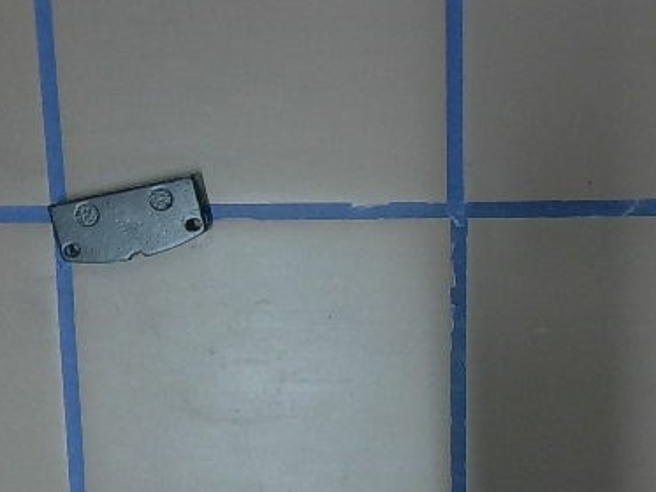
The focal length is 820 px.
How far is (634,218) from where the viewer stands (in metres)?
0.474

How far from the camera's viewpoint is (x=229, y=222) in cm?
49.9

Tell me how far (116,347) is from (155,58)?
0.175 m

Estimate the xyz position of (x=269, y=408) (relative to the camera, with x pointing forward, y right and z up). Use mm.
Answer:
(507, -36, -101)

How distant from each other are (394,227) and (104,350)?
0.194 meters

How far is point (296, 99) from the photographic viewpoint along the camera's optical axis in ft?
1.602

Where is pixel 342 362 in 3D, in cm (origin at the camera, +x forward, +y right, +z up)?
(50.0, 0.9, -7.2)

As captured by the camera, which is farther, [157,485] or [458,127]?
[157,485]

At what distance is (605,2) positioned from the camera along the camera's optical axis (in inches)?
18.30

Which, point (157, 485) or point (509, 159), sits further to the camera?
point (157, 485)

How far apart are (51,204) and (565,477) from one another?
354 millimetres

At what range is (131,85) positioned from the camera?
19.59 inches

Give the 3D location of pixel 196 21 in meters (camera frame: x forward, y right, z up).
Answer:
(0.490, -0.076, 0.130)

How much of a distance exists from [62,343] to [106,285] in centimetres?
4.6

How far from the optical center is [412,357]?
0.495 m

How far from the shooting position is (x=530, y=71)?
0.473m

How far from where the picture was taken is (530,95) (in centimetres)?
47.4

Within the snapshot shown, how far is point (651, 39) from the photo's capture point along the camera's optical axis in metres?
0.464

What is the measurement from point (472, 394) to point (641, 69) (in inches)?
8.55

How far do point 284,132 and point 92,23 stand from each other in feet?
0.416
